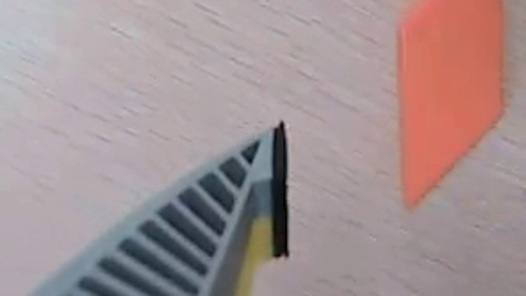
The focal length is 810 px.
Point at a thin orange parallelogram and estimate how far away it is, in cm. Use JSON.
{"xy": [452, 63], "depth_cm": 19.4}
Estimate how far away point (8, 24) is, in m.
0.197
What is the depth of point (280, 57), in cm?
19.9
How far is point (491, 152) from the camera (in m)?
0.206
